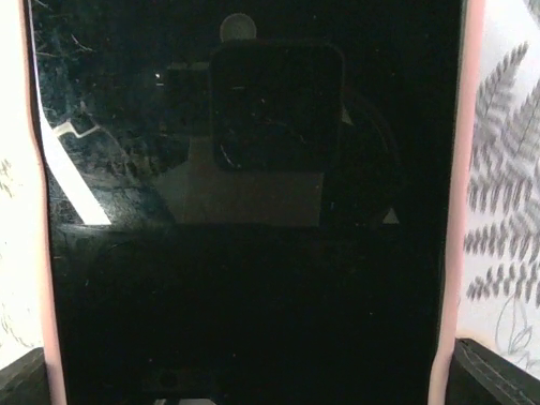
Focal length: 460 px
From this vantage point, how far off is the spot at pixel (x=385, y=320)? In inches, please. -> roughly 3.1 inches
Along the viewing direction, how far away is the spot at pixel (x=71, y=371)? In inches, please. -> roughly 3.1 inches
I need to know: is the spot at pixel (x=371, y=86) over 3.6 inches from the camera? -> no
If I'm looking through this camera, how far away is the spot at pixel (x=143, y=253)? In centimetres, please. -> roughly 7.5 centimetres
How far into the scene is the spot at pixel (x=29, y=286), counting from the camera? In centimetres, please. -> roughly 15.5 centimetres
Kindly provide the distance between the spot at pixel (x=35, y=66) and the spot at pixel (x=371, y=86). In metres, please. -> roughly 0.052 metres
